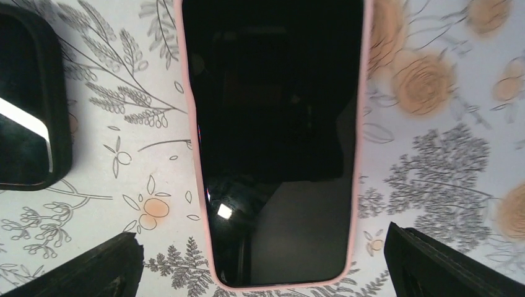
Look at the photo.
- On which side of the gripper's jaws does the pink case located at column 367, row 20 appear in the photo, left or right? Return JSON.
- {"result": "right"}
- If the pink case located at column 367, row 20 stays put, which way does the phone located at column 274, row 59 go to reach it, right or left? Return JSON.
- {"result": "right"}
